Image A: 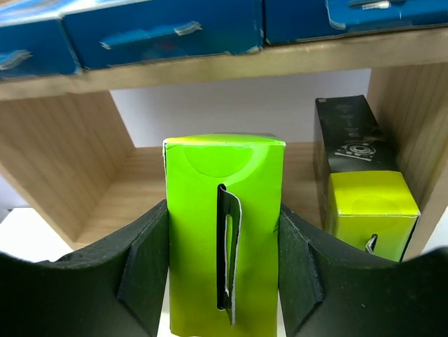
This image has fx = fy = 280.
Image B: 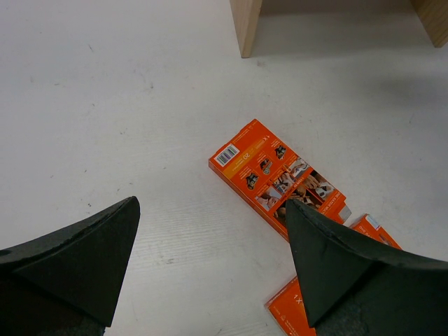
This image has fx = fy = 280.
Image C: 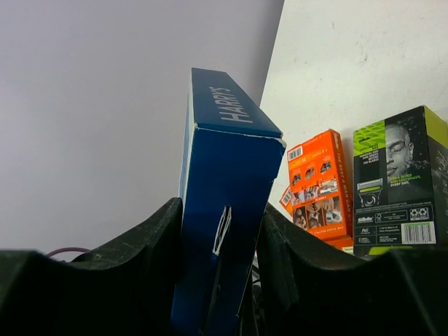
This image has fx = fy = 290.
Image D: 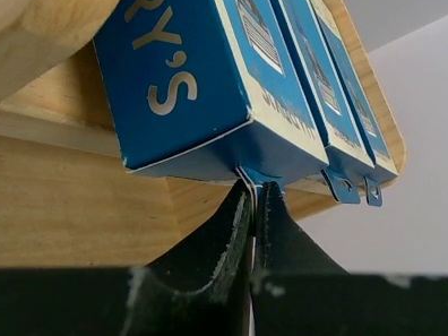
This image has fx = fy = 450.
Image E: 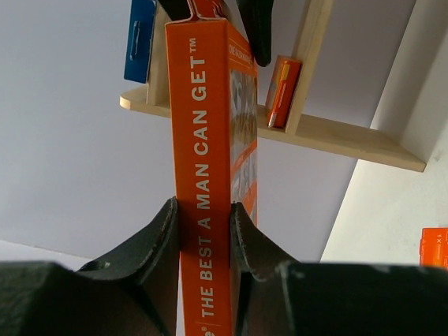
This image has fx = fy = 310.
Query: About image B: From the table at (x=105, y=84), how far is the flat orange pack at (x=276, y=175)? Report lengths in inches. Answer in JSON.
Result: {"value_in": 12.2}
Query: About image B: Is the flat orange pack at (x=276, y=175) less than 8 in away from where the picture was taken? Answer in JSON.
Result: {"value": false}
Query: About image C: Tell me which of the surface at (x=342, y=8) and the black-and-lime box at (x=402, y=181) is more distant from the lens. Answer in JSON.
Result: {"value": "surface at (x=342, y=8)"}
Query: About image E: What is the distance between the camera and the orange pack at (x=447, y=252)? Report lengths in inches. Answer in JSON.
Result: {"value_in": 13.6}
